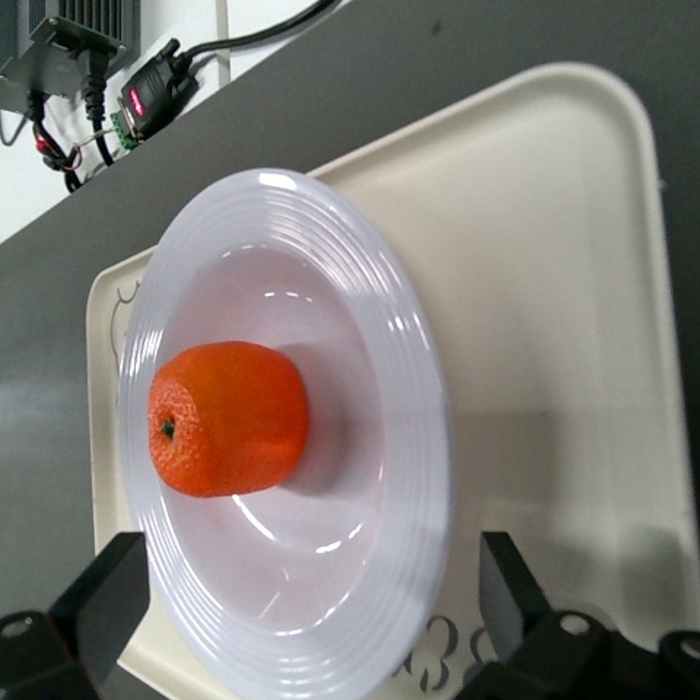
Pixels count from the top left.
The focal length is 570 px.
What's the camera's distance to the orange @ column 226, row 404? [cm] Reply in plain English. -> In camera coordinates, the orange @ column 226, row 404 has a depth of 22.3 centimetres.
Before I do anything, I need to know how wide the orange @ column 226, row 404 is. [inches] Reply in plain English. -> The orange @ column 226, row 404 is roughly 2.6 inches across.
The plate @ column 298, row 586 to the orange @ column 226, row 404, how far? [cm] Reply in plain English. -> The distance of the plate @ column 298, row 586 from the orange @ column 226, row 404 is about 9.3 centimetres.
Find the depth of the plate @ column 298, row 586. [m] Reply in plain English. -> The plate @ column 298, row 586 sits 0.252 metres from the camera.
